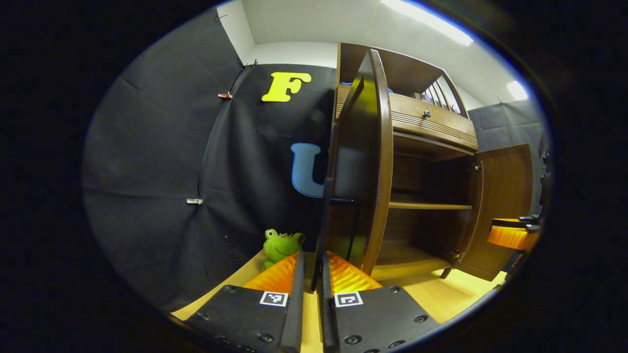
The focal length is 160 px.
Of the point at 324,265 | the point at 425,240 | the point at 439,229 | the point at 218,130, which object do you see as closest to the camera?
the point at 324,265

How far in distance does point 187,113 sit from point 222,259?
953mm

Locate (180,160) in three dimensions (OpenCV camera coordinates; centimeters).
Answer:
(-61.3, -9.8, 53.8)

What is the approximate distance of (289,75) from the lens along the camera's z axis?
2.836 ft

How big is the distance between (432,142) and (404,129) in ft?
0.38

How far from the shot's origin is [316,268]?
0.11 m

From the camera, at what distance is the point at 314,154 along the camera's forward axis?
83.0 cm

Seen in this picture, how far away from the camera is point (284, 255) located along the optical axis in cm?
46.0

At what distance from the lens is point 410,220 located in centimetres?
70.9

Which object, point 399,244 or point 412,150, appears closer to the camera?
point 412,150

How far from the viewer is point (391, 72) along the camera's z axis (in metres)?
0.61

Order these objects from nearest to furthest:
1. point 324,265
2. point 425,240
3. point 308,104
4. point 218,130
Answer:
point 324,265
point 425,240
point 218,130
point 308,104

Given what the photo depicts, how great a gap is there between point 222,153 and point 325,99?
0.72 meters

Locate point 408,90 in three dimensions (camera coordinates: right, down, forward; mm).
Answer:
(624, -648, 721)

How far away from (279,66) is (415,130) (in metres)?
1.08

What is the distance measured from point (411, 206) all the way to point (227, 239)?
93.5 cm

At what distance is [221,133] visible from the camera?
0.76 m

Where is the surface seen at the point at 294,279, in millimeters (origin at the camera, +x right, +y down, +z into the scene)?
(-11, 72, 79)

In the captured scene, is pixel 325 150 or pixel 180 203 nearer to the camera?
pixel 180 203

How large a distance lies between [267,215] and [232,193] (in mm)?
241

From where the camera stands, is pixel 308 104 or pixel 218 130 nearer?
pixel 218 130

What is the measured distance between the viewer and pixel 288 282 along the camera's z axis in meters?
0.08

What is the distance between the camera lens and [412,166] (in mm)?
699
